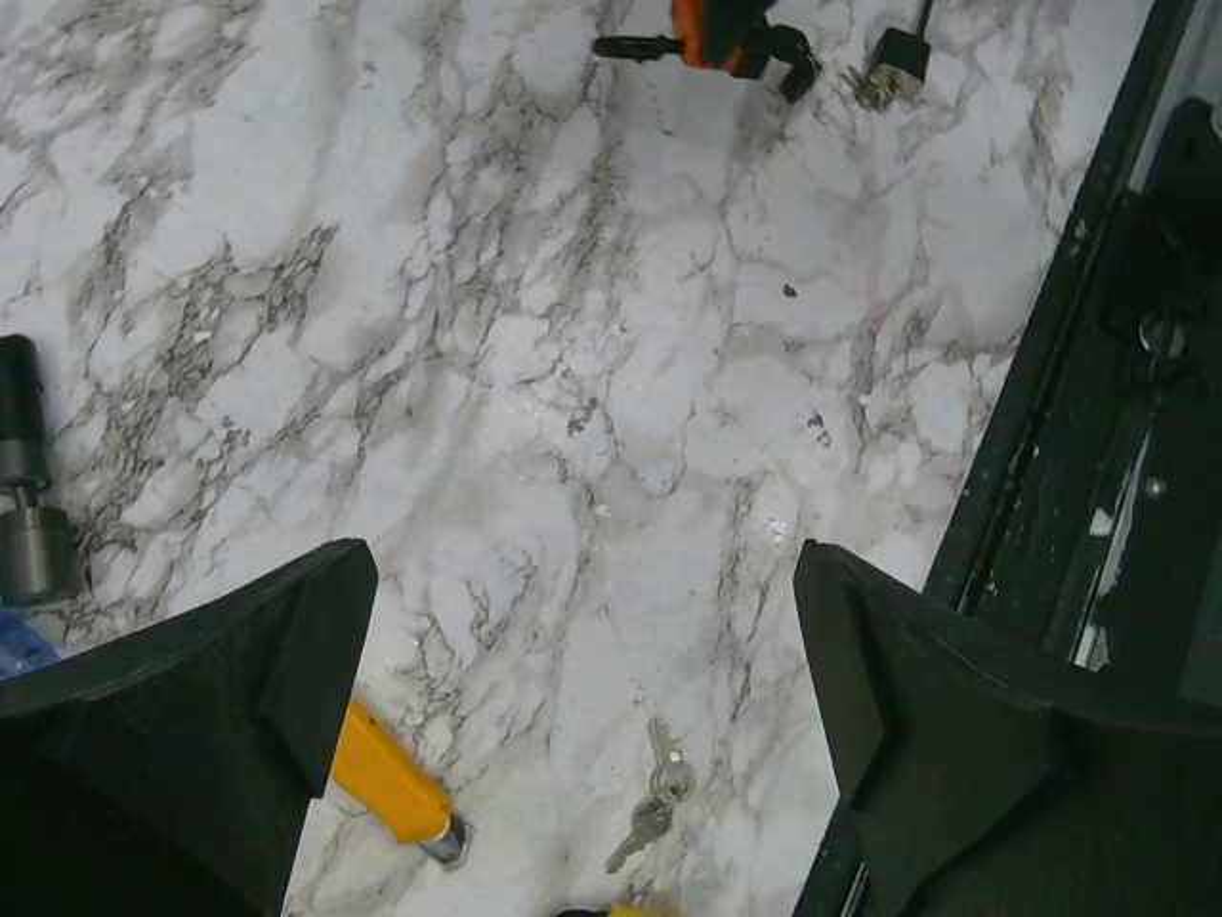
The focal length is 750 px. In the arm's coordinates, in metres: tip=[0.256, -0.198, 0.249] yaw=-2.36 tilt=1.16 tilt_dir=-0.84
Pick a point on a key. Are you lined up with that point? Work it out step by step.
Key: at (655, 812)
Going straight down, the gripper lands at: (552, 635)
Offset right in the picture ≈ 0.052 m
Offset up in the picture ≈ -0.084 m
Picture right, in the arm's axes = (cos(yaw), sin(yaw)) = (cos(-2.36), sin(-2.36)) = (-0.710, -0.704)
Picture up, in the arm's axes = (-sin(yaw), cos(yaw)) = (0.704, -0.710)
Move = offset right * picture right + offset up * picture up = 0.052 * (-0.710, -0.704) + (-0.084) * (0.704, -0.710) = (-0.096, 0.023) m
New position = tip + move = (0.256, -0.198) + (-0.096, 0.023) = (0.160, -0.175) m
Distance to move = sqrt((-0.096)^2 + 0.023^2) = 0.099 m
Lined up (within 0.02 m)? 0.099 >= 0.02, so no
